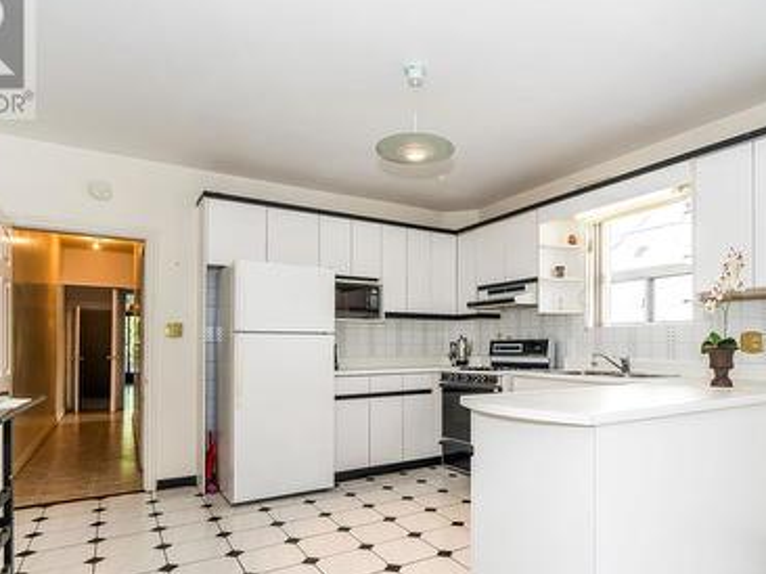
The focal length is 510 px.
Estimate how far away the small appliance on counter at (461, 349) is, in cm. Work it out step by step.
Opposite edges: (459, 334), (459, 367)
Real span ≈ 35.0 cm
Span in pixels = 367 − 334 = 33 px
Distance from the camera = focal length × real span ÷ span in pixels = 510 × 35.0 ÷ 33 = 540.9 cm
